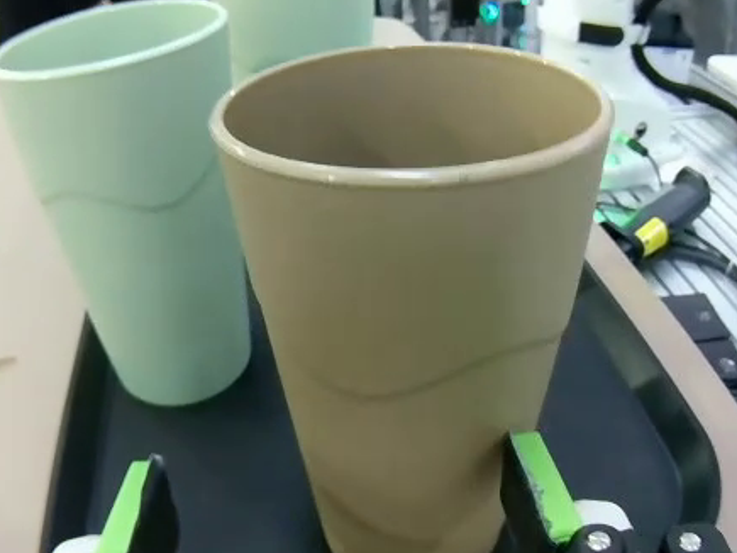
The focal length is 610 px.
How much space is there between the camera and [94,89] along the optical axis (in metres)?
0.16

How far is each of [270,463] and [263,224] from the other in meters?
0.16

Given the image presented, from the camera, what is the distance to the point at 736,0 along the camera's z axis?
2.87 m

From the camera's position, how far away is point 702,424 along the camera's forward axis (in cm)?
23.0

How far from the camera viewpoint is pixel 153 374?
0.25m

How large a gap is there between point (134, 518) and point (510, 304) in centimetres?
8.1

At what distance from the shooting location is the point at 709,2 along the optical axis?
3072 millimetres

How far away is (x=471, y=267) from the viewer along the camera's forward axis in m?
0.10

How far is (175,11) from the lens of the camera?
219mm

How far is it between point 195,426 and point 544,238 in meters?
0.20

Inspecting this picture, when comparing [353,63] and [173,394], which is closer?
[353,63]

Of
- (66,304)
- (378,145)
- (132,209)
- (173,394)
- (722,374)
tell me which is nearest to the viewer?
(378,145)

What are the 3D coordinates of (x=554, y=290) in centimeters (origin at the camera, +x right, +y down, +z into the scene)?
(3.7, 0.3, 11.8)

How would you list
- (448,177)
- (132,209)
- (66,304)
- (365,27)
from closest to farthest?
(448,177), (132,209), (365,27), (66,304)

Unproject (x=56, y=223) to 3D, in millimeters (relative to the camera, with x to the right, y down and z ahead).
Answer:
(-110, -18, 198)

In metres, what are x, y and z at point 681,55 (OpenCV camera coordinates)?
(1.170, -0.784, 1.968)

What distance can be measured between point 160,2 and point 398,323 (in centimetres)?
18.3

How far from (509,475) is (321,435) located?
45 millimetres

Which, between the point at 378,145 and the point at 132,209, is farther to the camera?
the point at 132,209

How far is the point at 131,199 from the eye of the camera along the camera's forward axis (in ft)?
0.62

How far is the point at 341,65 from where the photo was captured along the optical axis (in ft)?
0.49

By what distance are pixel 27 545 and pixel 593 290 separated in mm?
288
